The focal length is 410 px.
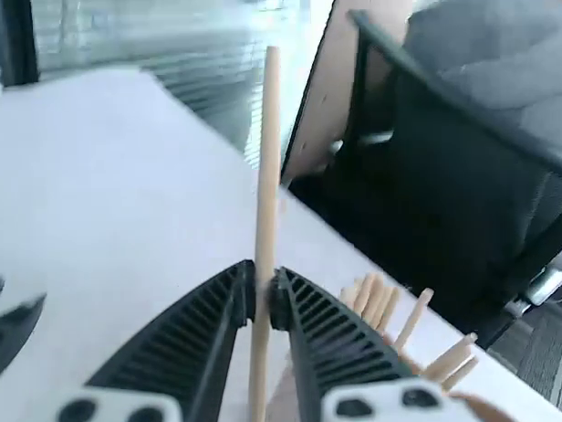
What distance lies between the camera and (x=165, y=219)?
52.6 centimetres

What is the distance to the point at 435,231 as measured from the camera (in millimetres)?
710

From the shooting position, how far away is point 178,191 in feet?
1.88

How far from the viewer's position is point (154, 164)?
60.5cm

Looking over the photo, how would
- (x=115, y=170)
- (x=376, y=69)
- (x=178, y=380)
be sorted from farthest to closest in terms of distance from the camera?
(x=376, y=69) > (x=115, y=170) > (x=178, y=380)

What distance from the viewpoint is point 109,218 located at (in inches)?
19.91

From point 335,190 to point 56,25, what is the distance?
609 mm

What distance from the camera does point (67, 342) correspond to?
1.246ft

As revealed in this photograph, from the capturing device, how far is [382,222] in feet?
2.57

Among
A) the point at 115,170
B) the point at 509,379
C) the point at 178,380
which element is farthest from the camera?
the point at 115,170

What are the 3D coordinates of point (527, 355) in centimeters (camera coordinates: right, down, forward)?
(84.7, 49.6, 144.0)

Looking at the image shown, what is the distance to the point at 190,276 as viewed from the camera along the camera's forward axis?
467mm

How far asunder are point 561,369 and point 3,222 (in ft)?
5.50

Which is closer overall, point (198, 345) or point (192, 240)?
point (198, 345)

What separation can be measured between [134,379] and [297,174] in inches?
36.11

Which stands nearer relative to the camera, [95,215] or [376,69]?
[95,215]

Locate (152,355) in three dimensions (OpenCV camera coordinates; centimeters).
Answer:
(-2.8, 3.2, 9.1)

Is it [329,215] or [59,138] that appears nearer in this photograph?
[59,138]

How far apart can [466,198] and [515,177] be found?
8.5 cm

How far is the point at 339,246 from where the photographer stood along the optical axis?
56.3 centimetres

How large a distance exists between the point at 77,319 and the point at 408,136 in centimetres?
55.2

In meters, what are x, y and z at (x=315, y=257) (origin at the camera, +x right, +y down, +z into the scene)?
(0.044, 0.060, 0.536)

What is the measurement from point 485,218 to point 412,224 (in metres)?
0.13
